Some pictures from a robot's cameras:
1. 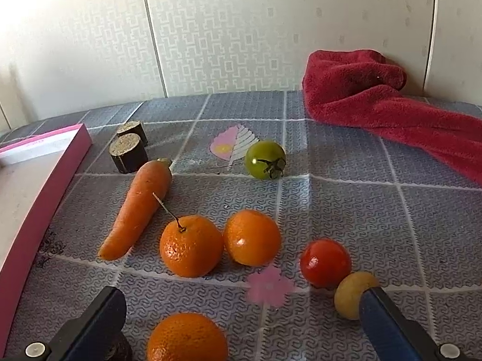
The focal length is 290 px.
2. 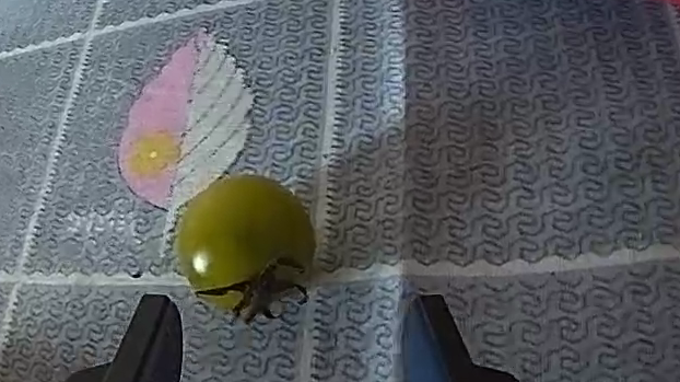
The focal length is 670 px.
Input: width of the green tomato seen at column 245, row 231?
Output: approximately 33 mm
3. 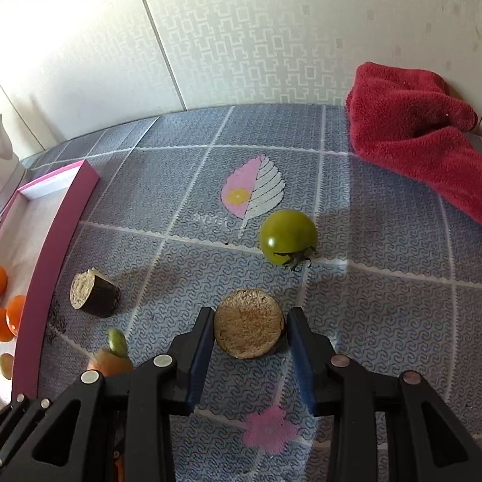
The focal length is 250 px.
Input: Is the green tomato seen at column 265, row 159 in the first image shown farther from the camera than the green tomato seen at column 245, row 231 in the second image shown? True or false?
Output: true
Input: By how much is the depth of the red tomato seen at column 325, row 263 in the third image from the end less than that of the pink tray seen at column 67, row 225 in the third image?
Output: 36 mm
